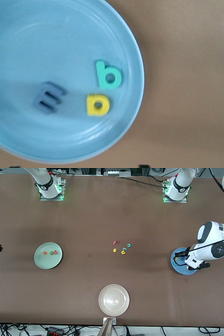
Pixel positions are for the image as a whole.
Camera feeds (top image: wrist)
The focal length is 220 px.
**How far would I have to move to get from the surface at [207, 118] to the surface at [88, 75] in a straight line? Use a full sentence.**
The distance of the surface at [207, 118] from the surface at [88, 75] is about 14.9 centimeters.

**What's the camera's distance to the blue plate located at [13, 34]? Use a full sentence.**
From the viewpoint of this photo, the blue plate located at [13, 34] is 22.2 centimeters away.

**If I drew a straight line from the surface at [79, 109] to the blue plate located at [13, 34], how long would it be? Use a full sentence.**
The estimated distance from the blue plate located at [13, 34] to the surface at [79, 109] is 10.9 centimeters.

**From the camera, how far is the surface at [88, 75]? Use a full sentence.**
In camera coordinates, the surface at [88, 75] has a depth of 24.2 centimeters.

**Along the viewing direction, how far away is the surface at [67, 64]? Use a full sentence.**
By my estimate, the surface at [67, 64] is 23.7 centimeters from the camera.

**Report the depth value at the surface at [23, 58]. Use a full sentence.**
The distance from the camera to the surface at [23, 58] is 23.3 centimeters.

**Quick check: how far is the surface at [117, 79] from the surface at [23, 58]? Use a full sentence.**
The distance separating the surface at [117, 79] and the surface at [23, 58] is roughly 10.4 centimeters.

